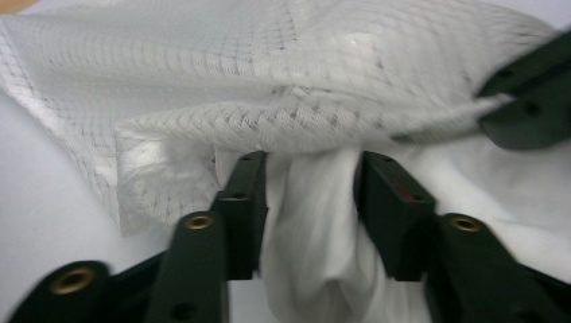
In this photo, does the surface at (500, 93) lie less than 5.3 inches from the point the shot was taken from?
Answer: yep
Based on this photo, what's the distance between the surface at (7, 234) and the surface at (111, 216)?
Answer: about 2.4 inches
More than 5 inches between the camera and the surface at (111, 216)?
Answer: yep
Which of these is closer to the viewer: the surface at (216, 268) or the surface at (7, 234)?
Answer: the surface at (216, 268)
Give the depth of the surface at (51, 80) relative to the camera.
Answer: about 8.1 inches
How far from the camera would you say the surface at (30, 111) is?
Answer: about 7.9 inches
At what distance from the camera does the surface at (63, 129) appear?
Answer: about 7.6 inches
